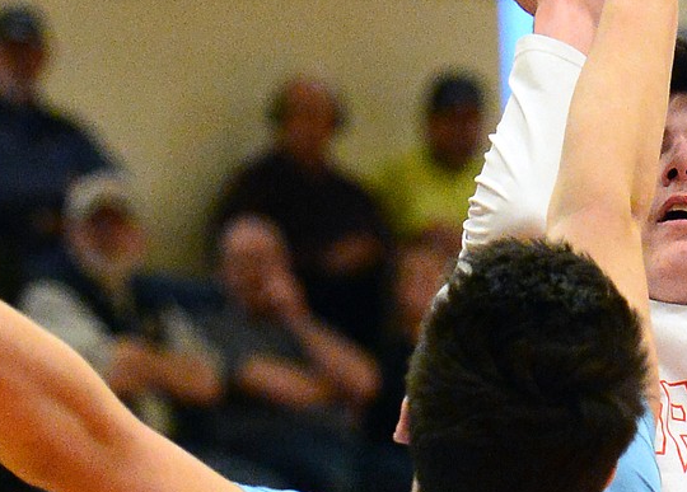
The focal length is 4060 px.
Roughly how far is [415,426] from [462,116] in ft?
40.6

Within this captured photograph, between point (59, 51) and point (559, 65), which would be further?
point (59, 51)

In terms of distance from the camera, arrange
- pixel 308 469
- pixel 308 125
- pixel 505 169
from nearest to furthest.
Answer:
pixel 505 169
pixel 308 469
pixel 308 125

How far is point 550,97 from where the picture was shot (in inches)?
165

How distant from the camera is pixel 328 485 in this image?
1280cm

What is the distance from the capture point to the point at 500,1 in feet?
59.2

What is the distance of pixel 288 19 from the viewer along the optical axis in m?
16.6

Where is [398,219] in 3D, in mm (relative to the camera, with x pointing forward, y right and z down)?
(15590, 212, -102)

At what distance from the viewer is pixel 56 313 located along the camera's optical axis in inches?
498

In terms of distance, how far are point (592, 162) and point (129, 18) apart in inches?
483

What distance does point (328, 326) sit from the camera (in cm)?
1439

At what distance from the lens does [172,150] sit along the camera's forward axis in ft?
52.5

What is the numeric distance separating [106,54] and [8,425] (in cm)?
1296

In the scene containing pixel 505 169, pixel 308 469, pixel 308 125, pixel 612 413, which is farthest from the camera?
pixel 308 125

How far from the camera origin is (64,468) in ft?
9.78

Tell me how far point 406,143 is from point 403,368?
11.6ft

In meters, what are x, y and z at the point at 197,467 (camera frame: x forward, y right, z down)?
(3.13, -0.11, 0.17)

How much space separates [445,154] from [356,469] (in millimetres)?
2987

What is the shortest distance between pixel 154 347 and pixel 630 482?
9.40 metres

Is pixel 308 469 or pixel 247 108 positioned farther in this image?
pixel 247 108

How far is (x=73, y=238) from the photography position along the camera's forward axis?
13372mm

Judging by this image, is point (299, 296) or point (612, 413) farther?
point (299, 296)

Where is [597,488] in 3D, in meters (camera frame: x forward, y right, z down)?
(3.36, 0.21, 0.20)
